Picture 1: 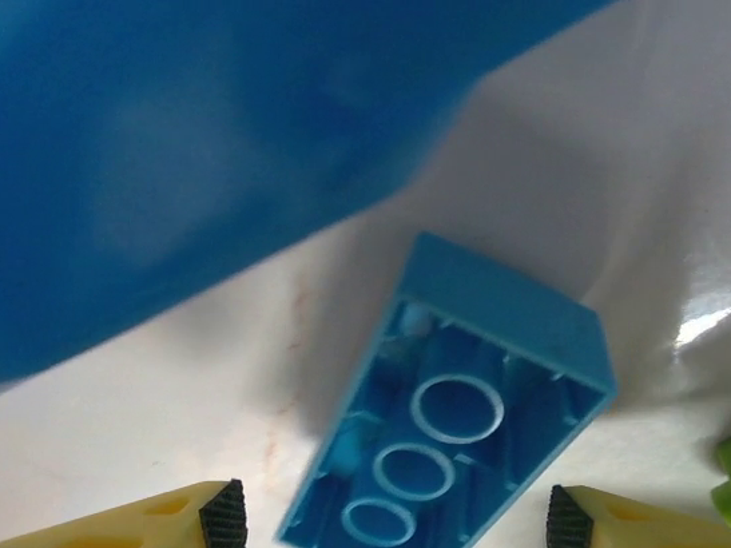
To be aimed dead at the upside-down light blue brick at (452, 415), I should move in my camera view up.
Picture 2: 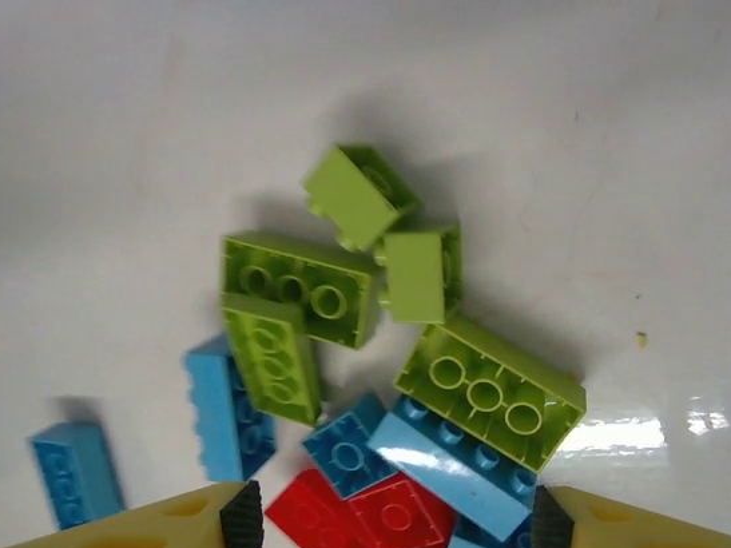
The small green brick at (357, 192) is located 111 mm from the end effector's fingertips.
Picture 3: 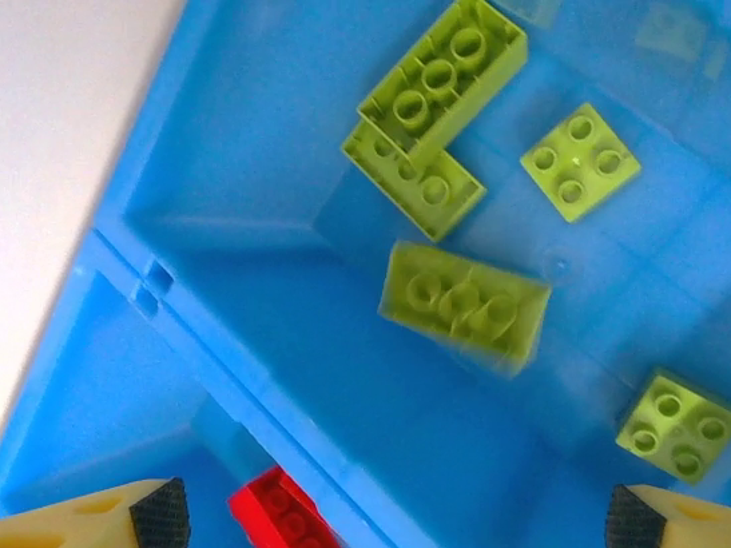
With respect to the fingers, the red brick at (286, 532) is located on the left.
